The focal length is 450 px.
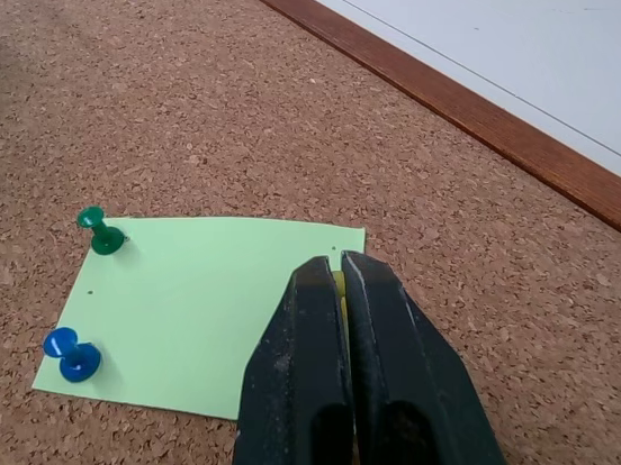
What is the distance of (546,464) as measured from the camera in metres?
0.09

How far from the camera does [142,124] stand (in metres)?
0.15

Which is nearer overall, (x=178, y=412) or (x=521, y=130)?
(x=178, y=412)

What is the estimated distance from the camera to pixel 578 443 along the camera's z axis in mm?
95

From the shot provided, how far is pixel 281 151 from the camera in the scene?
146mm

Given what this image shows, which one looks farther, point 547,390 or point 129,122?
point 129,122

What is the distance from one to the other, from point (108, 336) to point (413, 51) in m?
0.17

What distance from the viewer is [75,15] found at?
20.0cm

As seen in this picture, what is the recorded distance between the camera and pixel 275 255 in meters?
0.12

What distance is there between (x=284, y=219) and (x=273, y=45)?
95mm

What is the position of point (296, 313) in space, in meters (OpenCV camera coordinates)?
(-0.002, 0.013, 0.072)

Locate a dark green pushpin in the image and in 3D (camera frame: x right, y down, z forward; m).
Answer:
(102, 234), at (-0.056, 0.000, 0.117)

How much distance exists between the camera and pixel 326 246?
0.12 m

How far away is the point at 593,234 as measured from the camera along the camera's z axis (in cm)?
12.8

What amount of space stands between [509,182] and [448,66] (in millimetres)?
72

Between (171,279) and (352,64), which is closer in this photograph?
(171,279)

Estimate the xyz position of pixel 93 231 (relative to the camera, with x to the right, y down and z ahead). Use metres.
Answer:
(-0.058, 0.000, 0.115)

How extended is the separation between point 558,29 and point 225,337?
210 millimetres

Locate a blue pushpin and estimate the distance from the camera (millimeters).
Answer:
[73, 355], 98 millimeters
